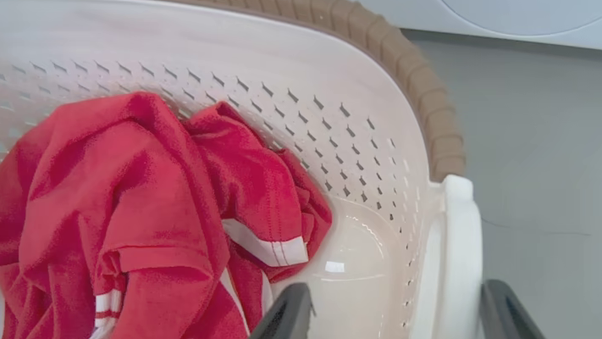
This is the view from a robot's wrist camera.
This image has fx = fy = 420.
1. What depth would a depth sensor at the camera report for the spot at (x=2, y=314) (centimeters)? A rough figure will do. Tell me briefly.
Roughly 24 centimetres from the viewpoint.
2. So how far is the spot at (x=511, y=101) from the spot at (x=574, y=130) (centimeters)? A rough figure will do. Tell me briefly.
Around 4 centimetres, point to point.
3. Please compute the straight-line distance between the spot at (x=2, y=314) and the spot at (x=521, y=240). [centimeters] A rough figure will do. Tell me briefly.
~29 centimetres
